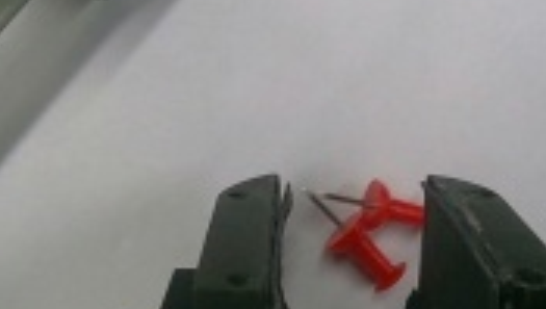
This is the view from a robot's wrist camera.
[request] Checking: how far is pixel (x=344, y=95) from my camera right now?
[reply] Roughly 12.8 cm
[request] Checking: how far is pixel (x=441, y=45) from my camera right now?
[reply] Roughly 13.2 cm
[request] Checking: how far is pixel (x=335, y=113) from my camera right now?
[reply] Roughly 12.7 cm
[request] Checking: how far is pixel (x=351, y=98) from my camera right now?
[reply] Roughly 12.8 cm
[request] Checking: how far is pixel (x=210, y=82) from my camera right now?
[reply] Roughly 12.5 cm
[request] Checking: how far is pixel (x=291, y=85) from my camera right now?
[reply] Roughly 12.7 cm
